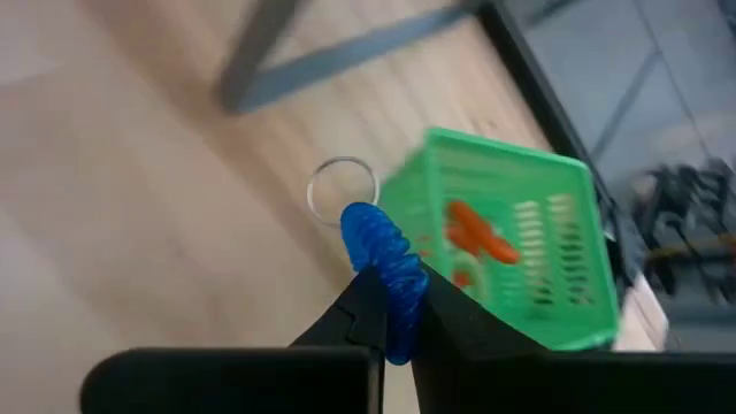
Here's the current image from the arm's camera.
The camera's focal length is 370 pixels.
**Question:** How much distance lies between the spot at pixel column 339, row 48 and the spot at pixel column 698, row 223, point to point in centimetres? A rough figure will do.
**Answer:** They're about 265 cm apart.

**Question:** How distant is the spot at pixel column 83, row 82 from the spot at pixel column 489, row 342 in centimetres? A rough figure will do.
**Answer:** It comes to 17 cm.

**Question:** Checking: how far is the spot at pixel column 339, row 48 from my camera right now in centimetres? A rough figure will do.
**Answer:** 23 cm from the camera.

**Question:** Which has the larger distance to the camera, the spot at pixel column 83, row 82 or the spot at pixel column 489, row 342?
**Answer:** The more distant is the spot at pixel column 83, row 82.

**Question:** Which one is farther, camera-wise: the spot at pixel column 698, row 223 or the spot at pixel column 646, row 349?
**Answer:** The spot at pixel column 698, row 223 is the more distant one.

